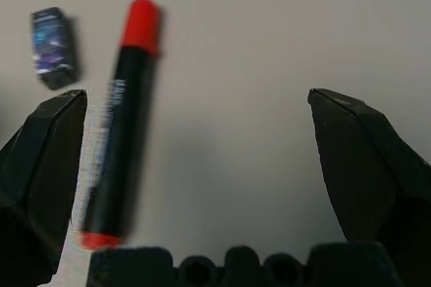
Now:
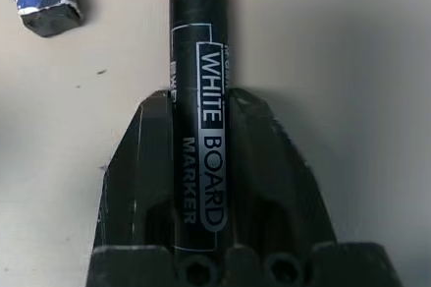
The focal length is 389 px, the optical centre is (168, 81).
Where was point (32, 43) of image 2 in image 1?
[44, 94]
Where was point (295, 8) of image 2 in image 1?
[207, 67]
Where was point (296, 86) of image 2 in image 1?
[208, 115]
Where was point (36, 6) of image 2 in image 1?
[47, 68]
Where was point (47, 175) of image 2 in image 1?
hidden
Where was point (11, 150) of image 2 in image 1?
hidden
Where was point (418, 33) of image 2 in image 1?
[283, 79]
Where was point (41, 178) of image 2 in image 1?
hidden
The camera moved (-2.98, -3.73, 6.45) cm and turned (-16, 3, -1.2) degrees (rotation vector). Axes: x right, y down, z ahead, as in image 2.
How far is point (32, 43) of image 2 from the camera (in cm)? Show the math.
Same point in image 1: (44, 94)
Lens distortion: small
With the camera's turn undone = (44, 94) rotated by (16, -3, 1.2) degrees = (18, -20)
Shift in y = -20 − 43 = -63 px
Pixels from centre = -20 − 81 = -101 px
Depth = (focal length × move down − pixels from centre × move ahead) / shift = (389 × (-3.73) − (-101) × 6.45) / (-63) = (-1450.97 − (-651.45)) / (-63) = -799.52 / (-63) = 12.7 cm
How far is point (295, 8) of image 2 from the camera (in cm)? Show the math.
Same point in image 1: (207, 67)
Lens distortion: small
With the camera's turn undone = (207, 67) rotated by (16, -3, 1.2) degrees = (189, -45)
Shift in x = 189 − 295 = -106 px
Pixels from centre = 189 − 168 = 21 px
Depth = (focal length × move right − pixels from centre × move ahead) / shift = (389 × (-2.98) − 21 × 6.45) / (-106) = (-1159.22 − 135.45) / (-106) = -1294.67 / (-106) = 12.2 cm
